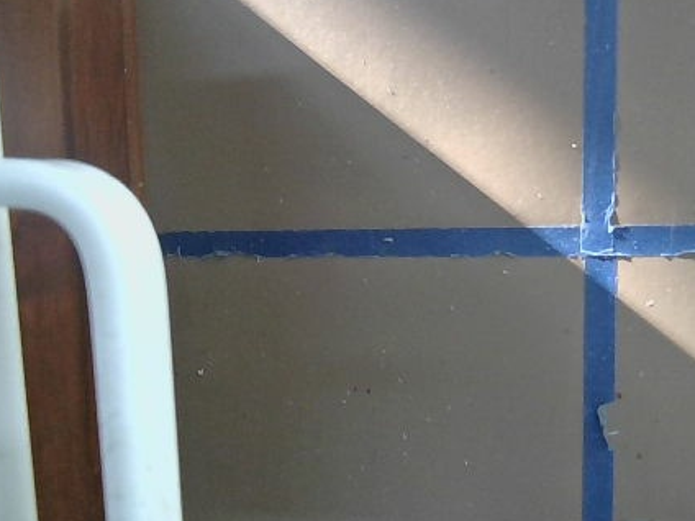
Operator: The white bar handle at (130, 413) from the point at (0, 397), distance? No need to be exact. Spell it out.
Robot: Four centimetres
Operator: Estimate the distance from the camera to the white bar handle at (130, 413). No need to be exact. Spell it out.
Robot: Eleven centimetres
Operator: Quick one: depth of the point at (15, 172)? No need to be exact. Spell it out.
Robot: Twelve centimetres
